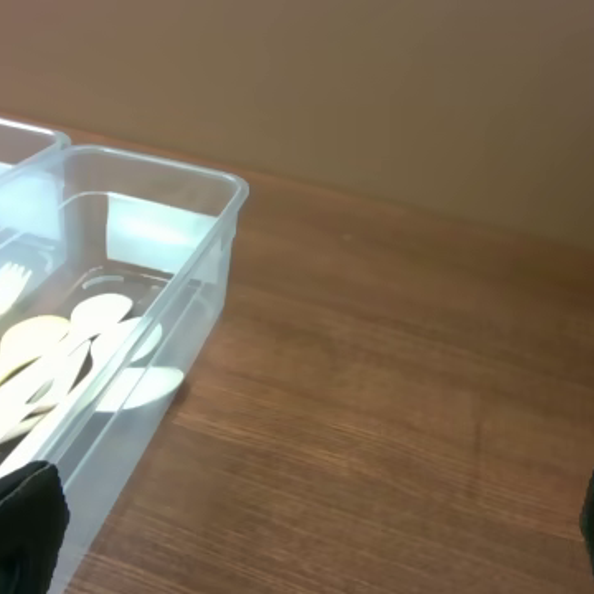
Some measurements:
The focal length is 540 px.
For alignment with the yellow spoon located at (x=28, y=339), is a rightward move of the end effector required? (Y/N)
N.

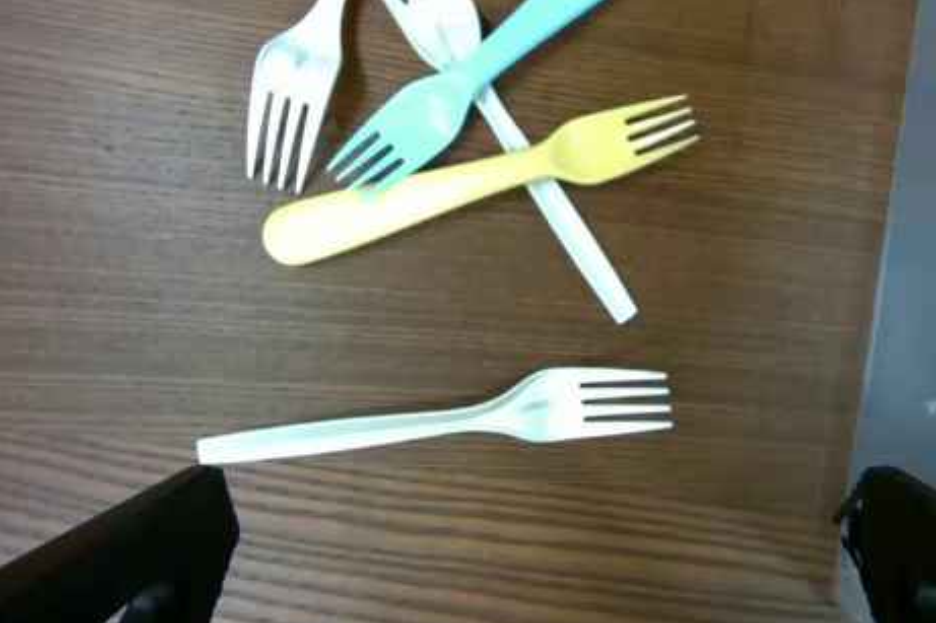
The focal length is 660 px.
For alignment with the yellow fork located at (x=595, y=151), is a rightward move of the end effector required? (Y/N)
Y.

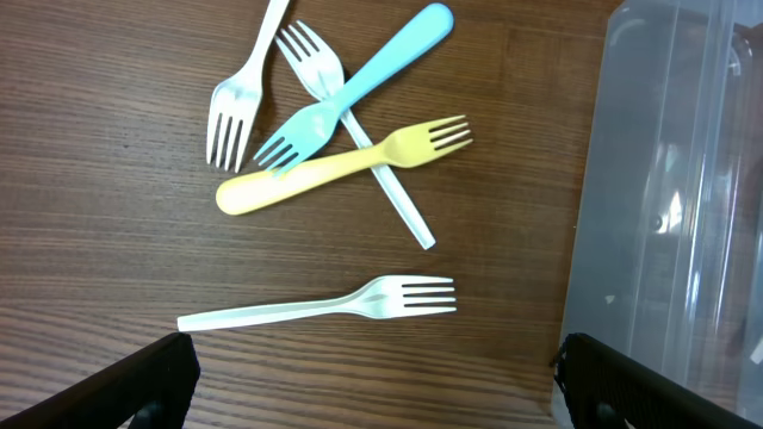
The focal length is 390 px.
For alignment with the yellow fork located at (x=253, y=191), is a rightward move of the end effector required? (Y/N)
N.

